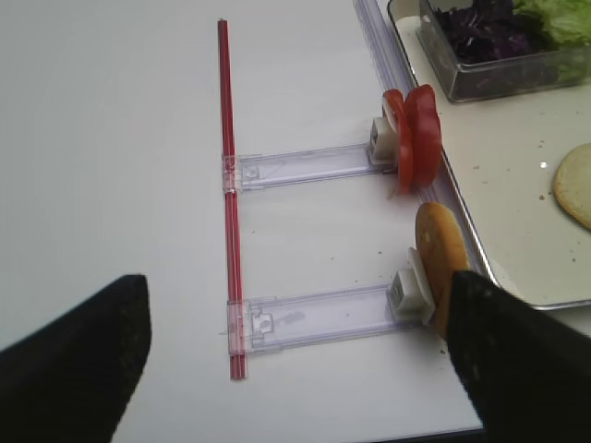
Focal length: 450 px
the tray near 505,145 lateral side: Right.
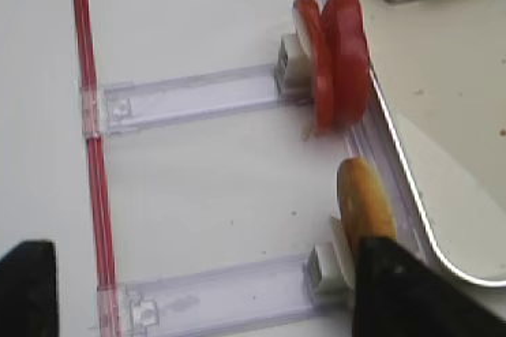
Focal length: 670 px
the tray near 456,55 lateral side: Right.
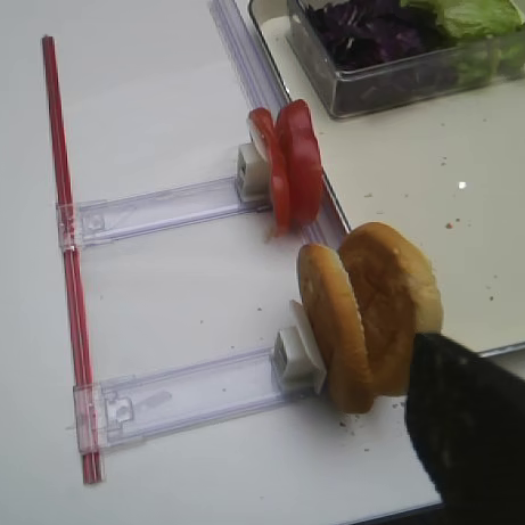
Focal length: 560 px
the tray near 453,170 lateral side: Right.
